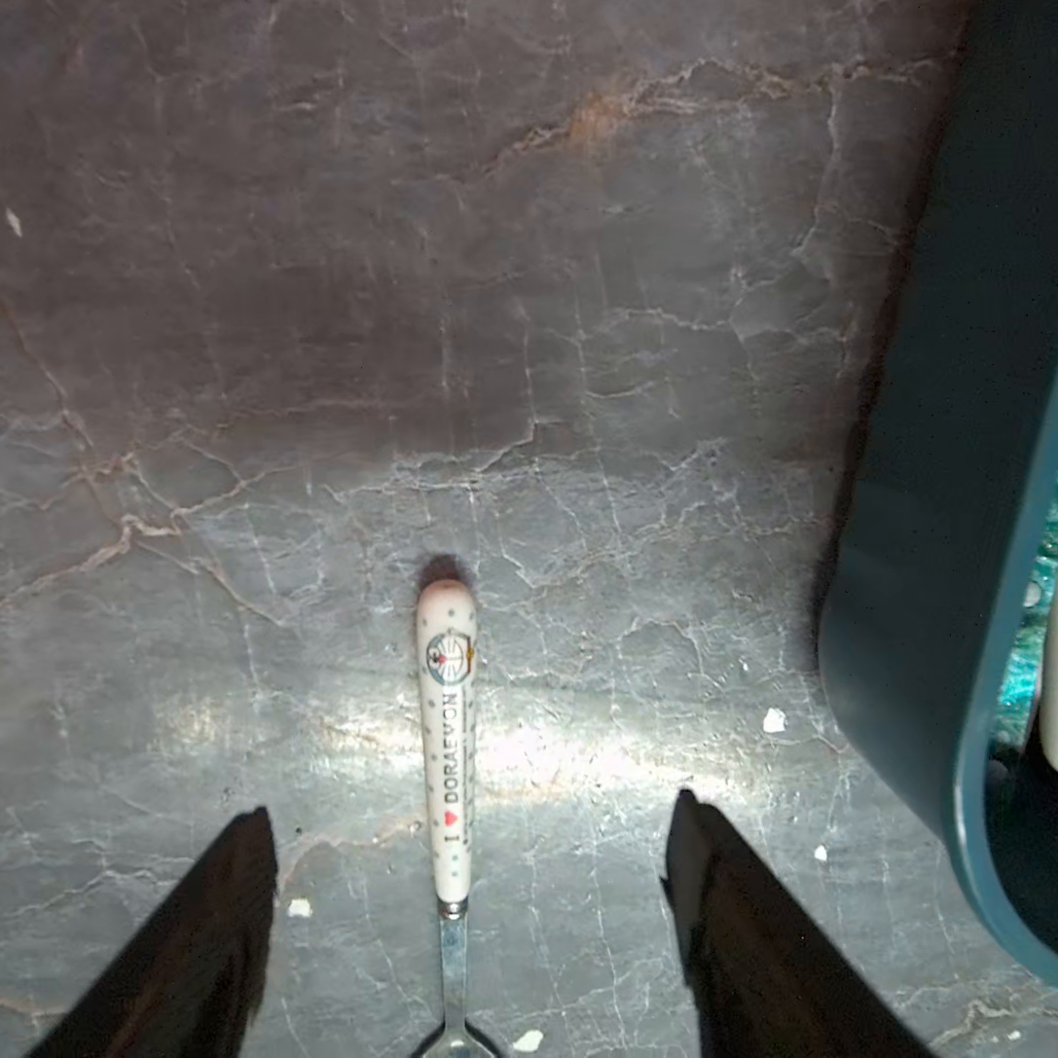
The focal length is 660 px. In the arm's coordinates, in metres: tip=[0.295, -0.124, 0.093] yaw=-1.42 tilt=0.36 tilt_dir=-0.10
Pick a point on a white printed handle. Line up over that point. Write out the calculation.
White printed handle: at (447, 605)
Going straight down, the gripper lands at: (449, 649)
Gap right in the image ≈ 0.000 m
Gap up in the image ≈ 0.010 m
Image right, in the arm's axes = (cos(yaw), sin(yaw)) = (cos(-1.42), sin(-1.42)) = (0.150, -0.989)
Image up, in the arm's axes = (-sin(yaw), cos(yaw)) = (0.989, 0.150)
Move = gap right × image right + gap up × image up = 0.000 × (0.150, -0.989) + 0.010 × (0.989, 0.150) = (0.010, 0.002) m
Goal = tip + move = (0.295, -0.124) + (0.010, 0.002) = (0.305, -0.122) m
Length of the move = √(0.010² + 0.002²) = 0.010 m
Lined up already (within 0.02 m)? 0.010 < 0.02, so yes
